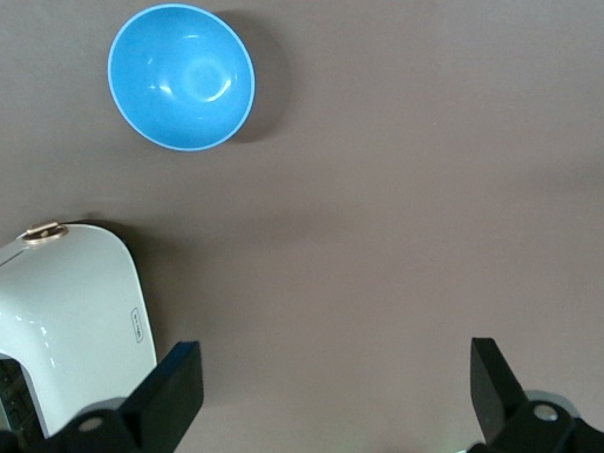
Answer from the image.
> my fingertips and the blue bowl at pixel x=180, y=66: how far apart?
The gap is 15.1 inches.
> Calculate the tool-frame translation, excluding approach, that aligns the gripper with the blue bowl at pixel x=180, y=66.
Move 7.1 inches to the left and 5.8 inches up.
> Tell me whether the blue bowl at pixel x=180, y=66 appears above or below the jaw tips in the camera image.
The blue bowl at pixel x=180, y=66 appears above the jaw tips in the camera image.
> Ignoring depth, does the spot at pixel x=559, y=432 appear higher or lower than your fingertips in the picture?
In the picture, the spot at pixel x=559, y=432 appears lower than the fingertips.
